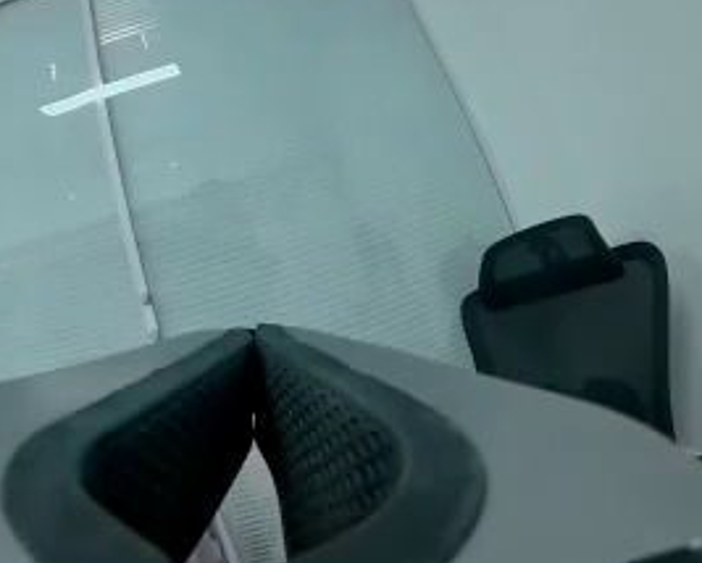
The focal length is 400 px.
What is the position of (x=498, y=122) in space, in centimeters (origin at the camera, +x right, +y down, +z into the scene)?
(52.5, -50.7, 128.5)

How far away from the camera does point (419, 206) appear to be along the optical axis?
49.02 inches

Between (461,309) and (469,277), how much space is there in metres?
0.102

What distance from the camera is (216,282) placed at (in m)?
1.128

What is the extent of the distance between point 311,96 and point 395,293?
26.17 inches

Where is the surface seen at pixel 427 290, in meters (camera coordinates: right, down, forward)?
(0.229, 0.031, 1.259)

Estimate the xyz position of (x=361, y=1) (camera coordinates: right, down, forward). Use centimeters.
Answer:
(8.0, -97.6, 118.5)

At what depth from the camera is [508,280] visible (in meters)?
1.106

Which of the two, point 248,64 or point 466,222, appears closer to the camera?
point 248,64

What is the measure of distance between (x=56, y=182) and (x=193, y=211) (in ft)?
1.531

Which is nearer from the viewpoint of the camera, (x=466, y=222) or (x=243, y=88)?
(x=243, y=88)

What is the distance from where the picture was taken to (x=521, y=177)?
130.6cm

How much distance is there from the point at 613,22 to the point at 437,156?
65.0cm

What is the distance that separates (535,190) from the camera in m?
1.315

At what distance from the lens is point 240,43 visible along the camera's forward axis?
109.9 cm

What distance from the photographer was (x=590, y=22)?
91.8cm

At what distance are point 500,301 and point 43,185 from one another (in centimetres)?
140.2

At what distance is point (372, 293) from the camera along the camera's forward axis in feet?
4.011

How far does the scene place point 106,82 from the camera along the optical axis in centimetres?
101.2

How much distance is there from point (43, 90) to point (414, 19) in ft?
4.503
